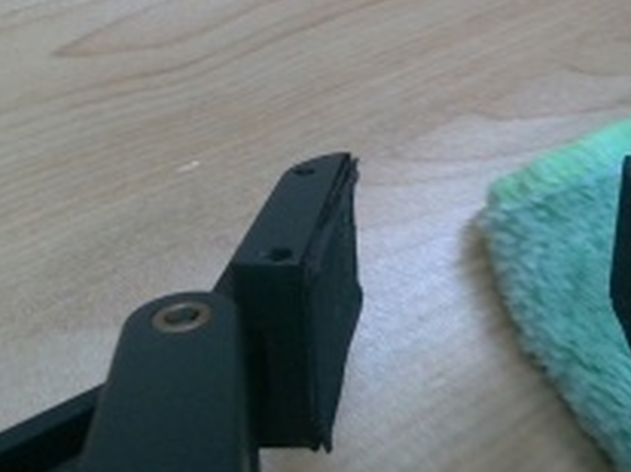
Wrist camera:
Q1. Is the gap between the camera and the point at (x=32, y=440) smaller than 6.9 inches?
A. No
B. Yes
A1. B

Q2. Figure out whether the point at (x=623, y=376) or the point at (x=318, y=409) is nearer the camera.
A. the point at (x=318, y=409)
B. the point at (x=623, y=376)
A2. A

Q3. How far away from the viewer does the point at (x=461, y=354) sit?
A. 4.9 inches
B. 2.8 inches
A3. A

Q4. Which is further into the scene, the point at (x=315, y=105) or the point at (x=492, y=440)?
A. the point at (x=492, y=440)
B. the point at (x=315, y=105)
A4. B

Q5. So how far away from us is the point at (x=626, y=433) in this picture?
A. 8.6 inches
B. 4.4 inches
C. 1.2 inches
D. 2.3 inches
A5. B

